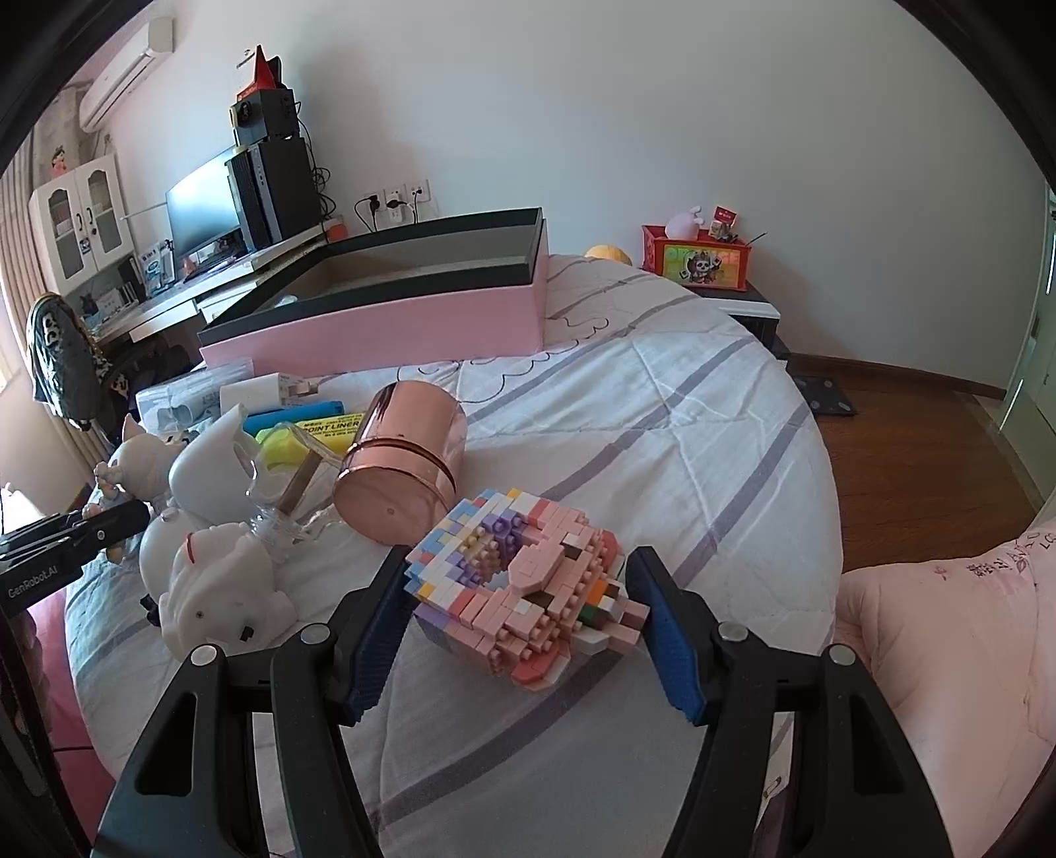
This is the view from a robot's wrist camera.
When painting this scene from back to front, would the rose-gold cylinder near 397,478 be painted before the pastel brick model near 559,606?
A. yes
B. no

A. yes

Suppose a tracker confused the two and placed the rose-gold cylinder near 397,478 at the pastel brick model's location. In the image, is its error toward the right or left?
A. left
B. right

B. right

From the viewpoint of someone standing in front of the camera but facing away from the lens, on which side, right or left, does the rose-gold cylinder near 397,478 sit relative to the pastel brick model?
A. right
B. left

B. left

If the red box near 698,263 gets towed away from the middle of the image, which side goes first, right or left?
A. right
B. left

A. right

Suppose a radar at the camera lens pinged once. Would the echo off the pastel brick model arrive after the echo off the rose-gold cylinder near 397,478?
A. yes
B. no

B. no

